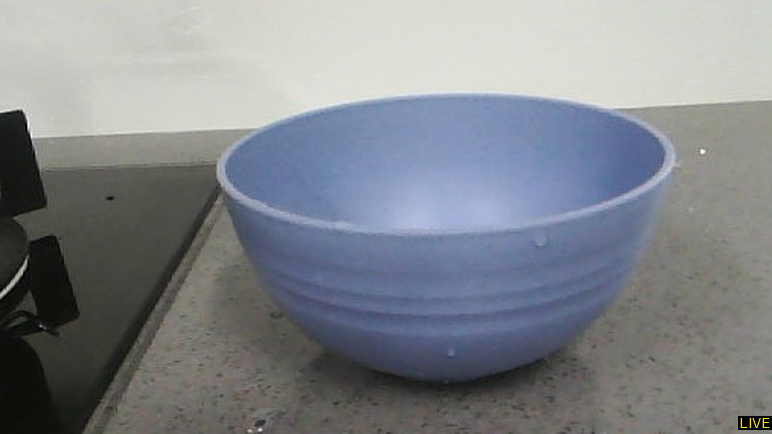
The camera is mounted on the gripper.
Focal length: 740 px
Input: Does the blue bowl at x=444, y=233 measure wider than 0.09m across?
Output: Yes
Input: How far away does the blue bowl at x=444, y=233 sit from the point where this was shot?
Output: 0.186m
